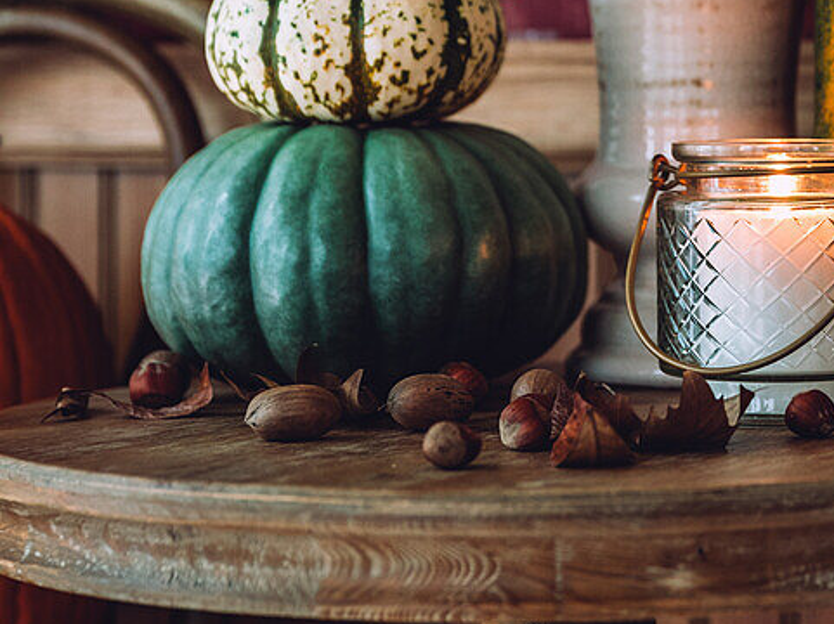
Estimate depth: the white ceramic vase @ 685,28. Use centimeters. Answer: 112 centimeters.
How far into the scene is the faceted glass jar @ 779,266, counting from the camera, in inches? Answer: 39 inches.
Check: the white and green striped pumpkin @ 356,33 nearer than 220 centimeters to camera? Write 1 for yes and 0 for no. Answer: 1
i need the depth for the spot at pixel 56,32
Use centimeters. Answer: 137 centimeters.
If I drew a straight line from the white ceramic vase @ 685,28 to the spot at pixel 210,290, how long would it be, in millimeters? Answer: 227 millimeters.
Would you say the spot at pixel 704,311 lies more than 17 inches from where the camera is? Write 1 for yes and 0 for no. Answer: 1
